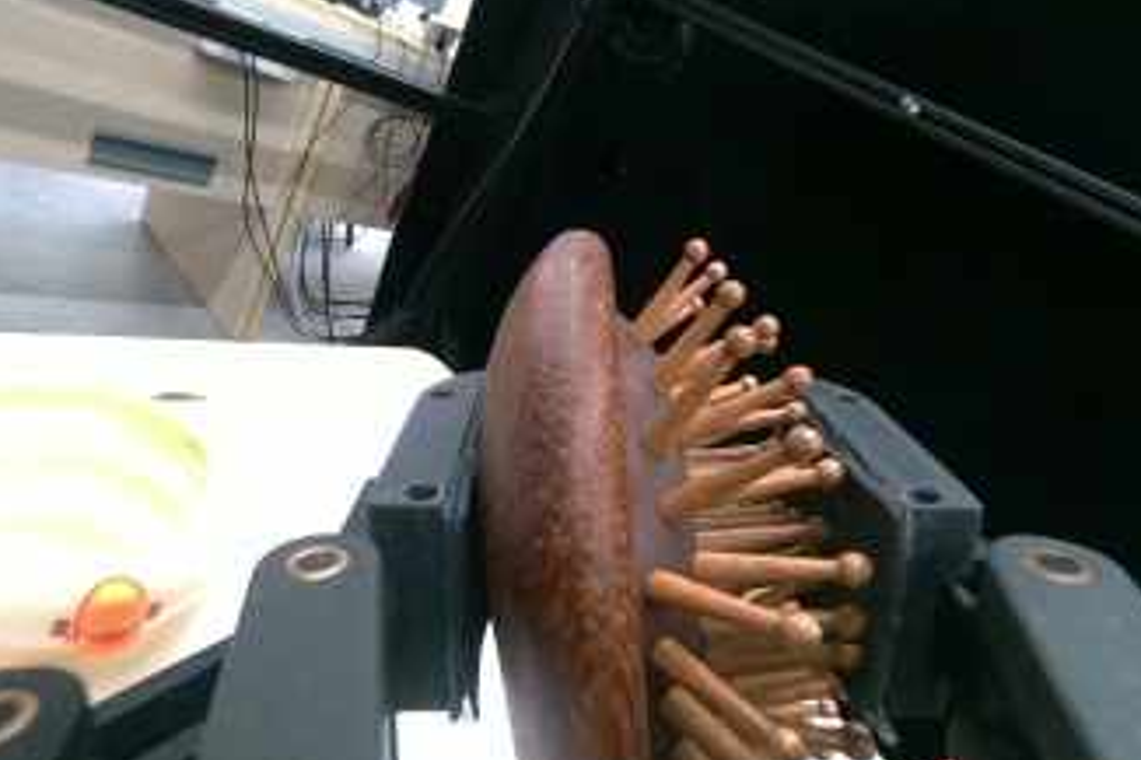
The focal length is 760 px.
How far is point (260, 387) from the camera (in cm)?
50.1
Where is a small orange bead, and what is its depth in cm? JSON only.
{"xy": [106, 611], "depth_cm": 20.0}
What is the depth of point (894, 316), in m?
1.159
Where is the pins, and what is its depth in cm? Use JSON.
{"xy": [750, 499], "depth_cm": 9.2}
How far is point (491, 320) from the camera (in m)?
1.586
